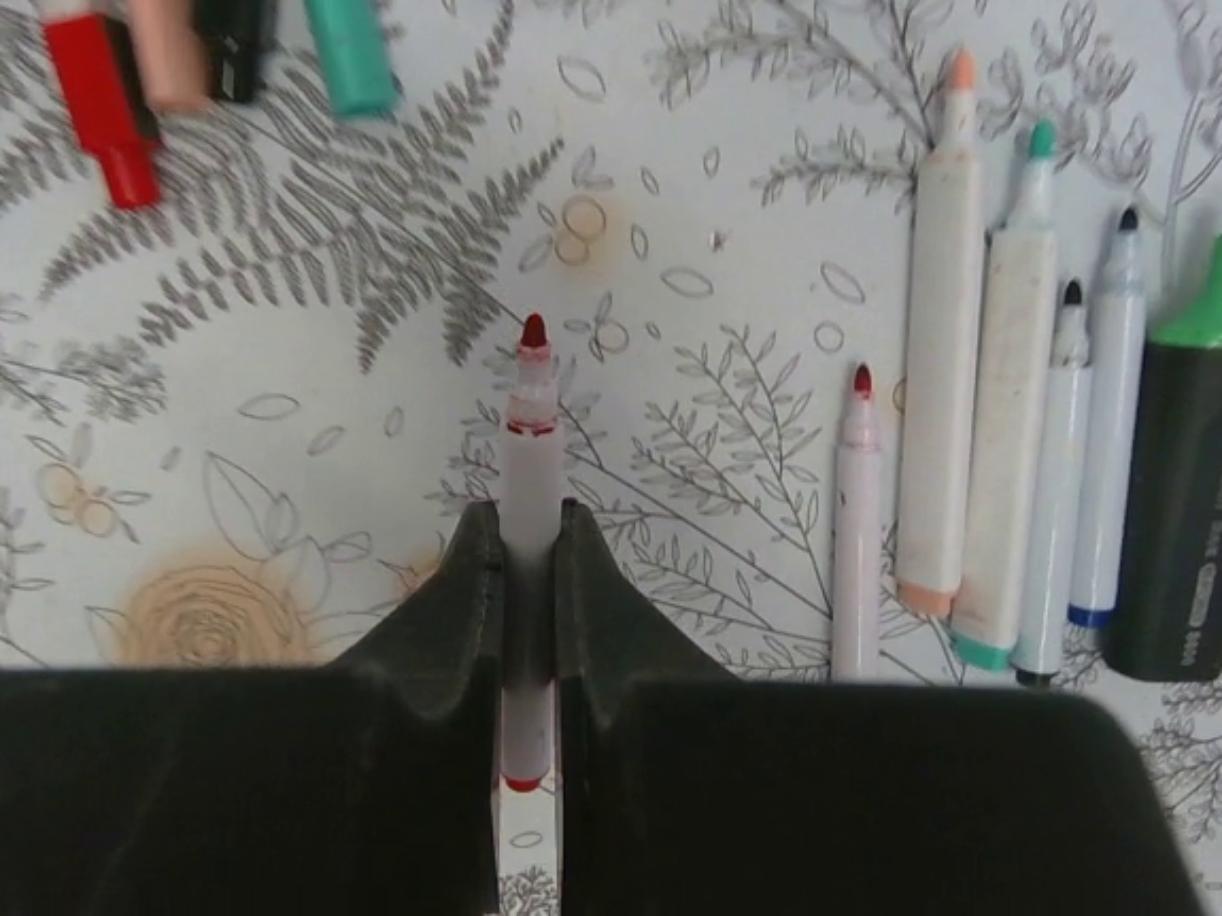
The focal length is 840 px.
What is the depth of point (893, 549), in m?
0.182
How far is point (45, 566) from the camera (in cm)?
18.1
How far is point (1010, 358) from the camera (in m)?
0.164
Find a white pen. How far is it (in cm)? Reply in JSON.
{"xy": [855, 585], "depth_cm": 17.8}
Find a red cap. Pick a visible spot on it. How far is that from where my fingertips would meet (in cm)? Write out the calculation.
Where the fingertips would meet: pixel (534, 522), depth: about 14.9 cm
Red cap: pixel (132, 188), depth: about 15.5 cm
Forward = object depth - fingertip depth = 15.5 - 14.9 = 0.6 cm
Right of the fingertips: about -7.5 cm
Down from the fingertips: about -6.2 cm
Straight-line distance = sqrt(forward^2 + right^2 + down^2) = sqrt(0.6^2 + (-7.5)^2 + (-6.2)^2) = 9.7 cm
